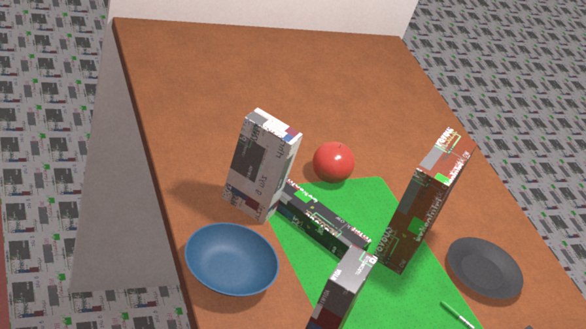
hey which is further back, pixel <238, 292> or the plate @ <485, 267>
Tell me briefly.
The plate @ <485, 267>.
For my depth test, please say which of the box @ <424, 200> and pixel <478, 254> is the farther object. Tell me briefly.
Pixel <478, 254>, I'd say.
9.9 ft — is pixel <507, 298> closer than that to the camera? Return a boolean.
true
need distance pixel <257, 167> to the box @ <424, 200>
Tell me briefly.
They're about 1 ft apart.
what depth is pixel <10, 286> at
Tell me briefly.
Roughly 7 ft.
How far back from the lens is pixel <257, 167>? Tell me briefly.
That's 4 ft.
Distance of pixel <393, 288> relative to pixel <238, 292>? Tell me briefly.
Roughly 1 ft.
